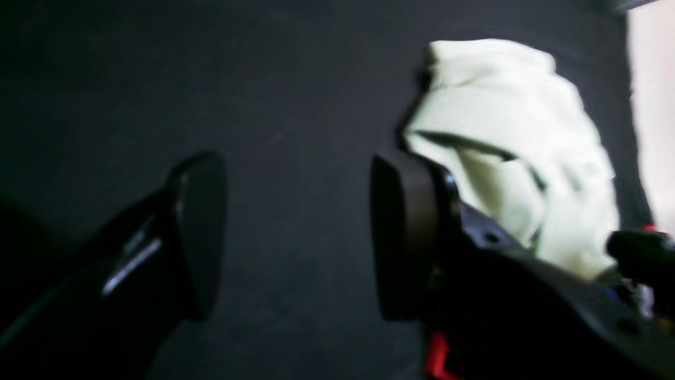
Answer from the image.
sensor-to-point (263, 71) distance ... 8 in
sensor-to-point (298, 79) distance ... 8 in
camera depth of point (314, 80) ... 8 in
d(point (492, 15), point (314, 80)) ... 9 in
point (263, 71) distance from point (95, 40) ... 3 in
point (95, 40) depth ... 6 in
